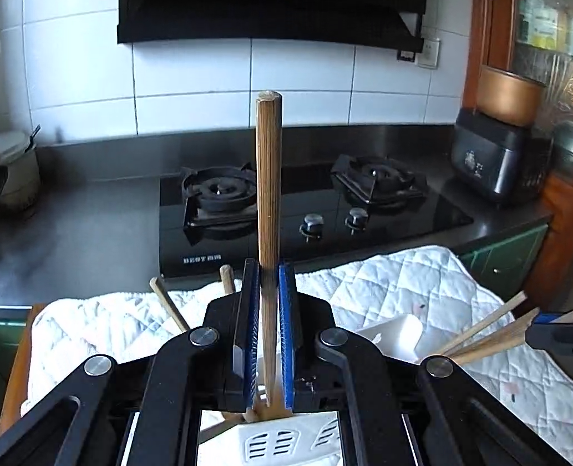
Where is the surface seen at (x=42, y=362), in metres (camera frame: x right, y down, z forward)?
(-0.323, 0.191, 0.355)

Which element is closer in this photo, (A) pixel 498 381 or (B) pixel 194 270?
(A) pixel 498 381

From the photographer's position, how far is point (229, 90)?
34.54 inches

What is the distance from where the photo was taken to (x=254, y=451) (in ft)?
0.835

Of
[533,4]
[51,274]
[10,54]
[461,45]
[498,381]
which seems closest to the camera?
[498,381]

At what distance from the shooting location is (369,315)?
1.637ft

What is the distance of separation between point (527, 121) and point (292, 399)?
3.335 feet

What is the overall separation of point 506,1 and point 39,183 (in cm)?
160.2

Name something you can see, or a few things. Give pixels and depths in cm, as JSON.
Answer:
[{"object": "white slotted utensil holder", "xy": [273, 446], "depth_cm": 25.5}, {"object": "wooden chopstick", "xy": [268, 179], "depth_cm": 10.3}]

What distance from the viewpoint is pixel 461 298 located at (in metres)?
0.520

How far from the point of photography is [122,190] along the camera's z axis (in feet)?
2.701

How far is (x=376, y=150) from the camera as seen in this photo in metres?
1.097

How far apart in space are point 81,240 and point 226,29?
604 mm

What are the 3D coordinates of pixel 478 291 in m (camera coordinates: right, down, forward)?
(0.339, 0.114, 0.534)

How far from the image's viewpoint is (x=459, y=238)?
72.4 cm

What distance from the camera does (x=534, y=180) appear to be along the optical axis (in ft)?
2.642

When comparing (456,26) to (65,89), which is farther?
(456,26)

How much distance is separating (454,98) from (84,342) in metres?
1.349
